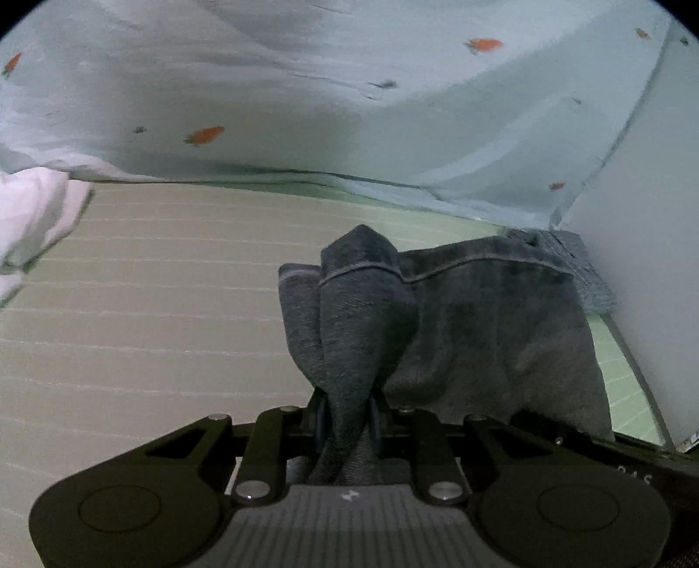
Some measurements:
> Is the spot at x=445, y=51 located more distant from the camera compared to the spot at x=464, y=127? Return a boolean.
False
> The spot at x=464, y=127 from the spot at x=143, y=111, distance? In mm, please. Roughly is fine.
~524 millimetres.
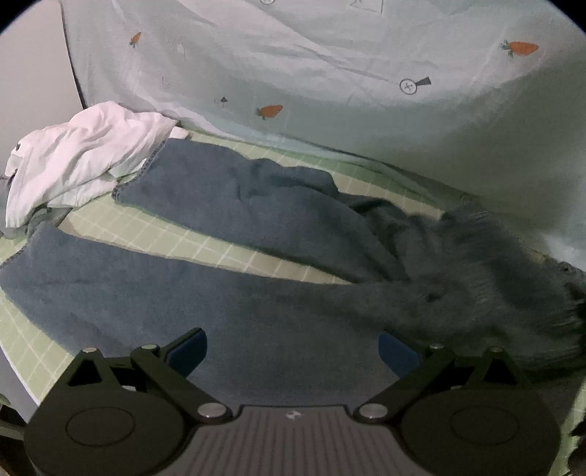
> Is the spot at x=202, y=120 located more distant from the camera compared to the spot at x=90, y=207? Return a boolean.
True
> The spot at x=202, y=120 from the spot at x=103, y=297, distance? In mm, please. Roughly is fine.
~458 millimetres.
